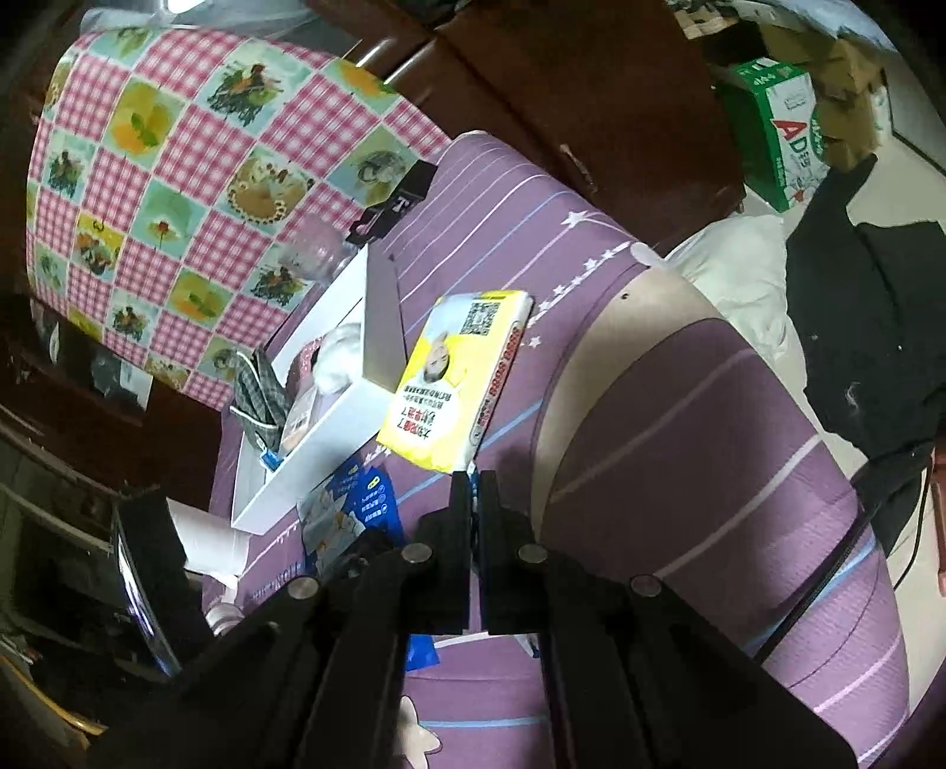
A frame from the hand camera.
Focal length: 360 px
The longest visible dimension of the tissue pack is 9.8 cm.
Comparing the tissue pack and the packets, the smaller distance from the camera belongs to the tissue pack.
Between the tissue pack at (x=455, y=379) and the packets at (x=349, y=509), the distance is 11.8 cm.
